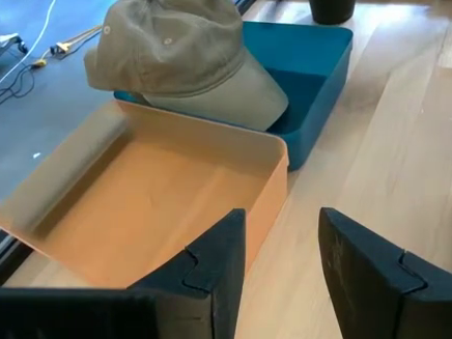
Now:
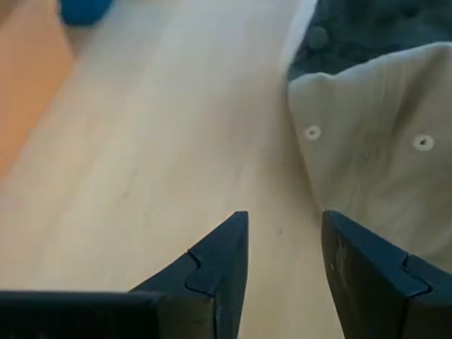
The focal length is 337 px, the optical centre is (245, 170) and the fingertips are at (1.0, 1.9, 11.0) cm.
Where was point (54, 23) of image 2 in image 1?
[285, 175]
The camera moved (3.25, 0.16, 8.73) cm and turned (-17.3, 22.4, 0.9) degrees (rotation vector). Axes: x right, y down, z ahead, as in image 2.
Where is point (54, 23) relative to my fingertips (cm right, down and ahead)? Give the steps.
Same point in image 1: (285, 175)
Lens distortion: small
Corrected for the turn = (285, 175) rotated by (17.3, -22.4, -0.9) degrees = (148, 68)
Disparity in x = 148 - 54 = 94 px
Pixels from centre = 148 - 245 = -97 px
Depth = (focal length · move right - pixels from centre · move ahead) / disparity = (337 · 3.25 - (-97) · 8.73) / 94 = (1095.25 - (-846.81)) / 94 = 1942.06 / 94 = 20.7 cm
Right of the camera ≈ -11.9 cm
Down from the camera ≈ -9.1 cm
Offset = (right, down, depth) - fingertips = (-11.9, -9.1, 20.7) - (1.0, 1.9, 11.0) = (-12.9, -11.0, 9.7) cm
If I closed now, would that point be between the fingertips? no
